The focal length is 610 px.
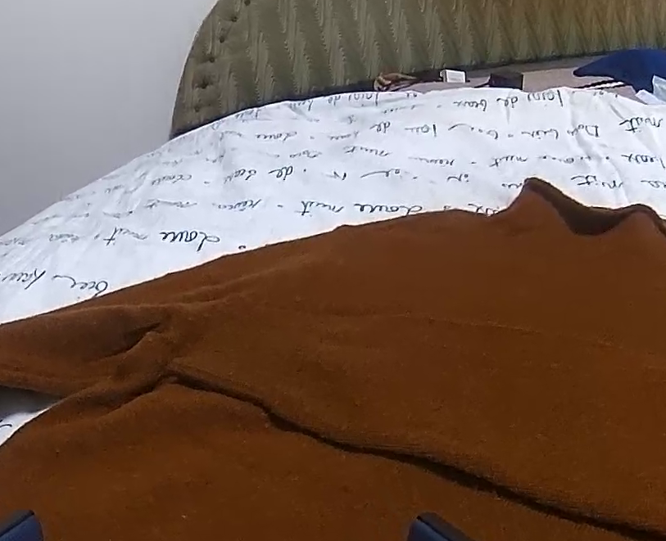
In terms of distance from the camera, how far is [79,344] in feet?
0.98

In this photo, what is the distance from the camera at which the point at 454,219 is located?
40.6 centimetres

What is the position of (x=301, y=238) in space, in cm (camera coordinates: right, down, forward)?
(-2.1, -2.2, 41.4)

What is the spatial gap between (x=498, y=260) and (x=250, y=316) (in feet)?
0.48

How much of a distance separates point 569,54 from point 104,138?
1155 mm

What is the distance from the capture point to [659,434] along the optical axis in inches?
7.89

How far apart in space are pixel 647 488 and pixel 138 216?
0.44m

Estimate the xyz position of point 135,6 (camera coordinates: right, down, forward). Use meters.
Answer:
(-0.383, -0.568, 1.146)

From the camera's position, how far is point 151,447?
0.791 ft

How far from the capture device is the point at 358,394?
242 millimetres

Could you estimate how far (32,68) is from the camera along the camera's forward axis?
1.12 meters

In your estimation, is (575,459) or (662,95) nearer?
(575,459)

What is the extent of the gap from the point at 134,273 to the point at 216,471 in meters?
0.22

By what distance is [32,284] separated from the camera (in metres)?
0.41

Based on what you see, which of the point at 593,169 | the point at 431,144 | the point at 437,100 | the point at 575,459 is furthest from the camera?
the point at 437,100

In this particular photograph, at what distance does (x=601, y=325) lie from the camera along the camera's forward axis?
27.3 cm

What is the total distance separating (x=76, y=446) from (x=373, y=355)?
0.14 meters

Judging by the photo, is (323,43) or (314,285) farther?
(323,43)

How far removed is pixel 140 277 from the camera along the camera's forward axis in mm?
404

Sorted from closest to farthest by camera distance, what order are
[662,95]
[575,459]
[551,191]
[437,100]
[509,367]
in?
[575,459]
[509,367]
[551,191]
[437,100]
[662,95]

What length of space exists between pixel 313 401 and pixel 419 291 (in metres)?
0.10

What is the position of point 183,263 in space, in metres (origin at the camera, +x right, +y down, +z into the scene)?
(-0.103, -0.006, 0.416)

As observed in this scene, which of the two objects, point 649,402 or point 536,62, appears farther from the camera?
point 536,62
